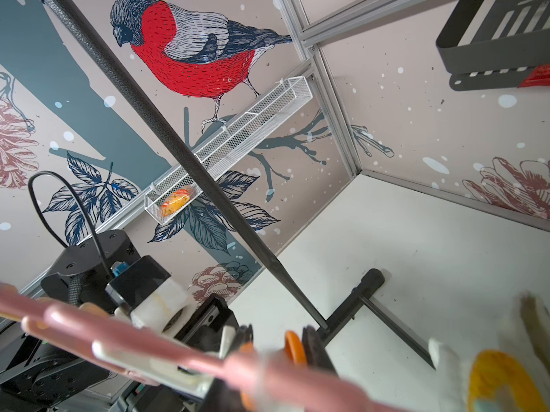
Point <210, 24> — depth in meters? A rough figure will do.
Around 0.52 meters.
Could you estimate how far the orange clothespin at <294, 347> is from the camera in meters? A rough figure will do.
The depth is 0.08 meters.
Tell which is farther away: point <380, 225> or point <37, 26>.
That's point <380, 225>.
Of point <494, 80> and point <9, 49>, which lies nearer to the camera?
Point <494, 80> is nearer the lens.
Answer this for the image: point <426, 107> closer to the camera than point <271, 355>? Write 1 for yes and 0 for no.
0
